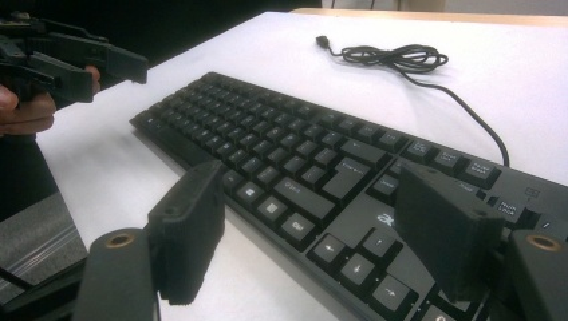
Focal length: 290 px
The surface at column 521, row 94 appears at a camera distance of 25.1 cm.
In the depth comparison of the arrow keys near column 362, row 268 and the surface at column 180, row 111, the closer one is the arrow keys near column 362, row 268.
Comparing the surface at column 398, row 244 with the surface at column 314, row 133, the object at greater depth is the surface at column 314, row 133.
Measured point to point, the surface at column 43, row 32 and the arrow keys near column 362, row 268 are 31.9 cm apart.
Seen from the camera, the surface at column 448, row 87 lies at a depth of 28.4 cm.
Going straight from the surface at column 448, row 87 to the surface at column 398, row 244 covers 20.0 cm.
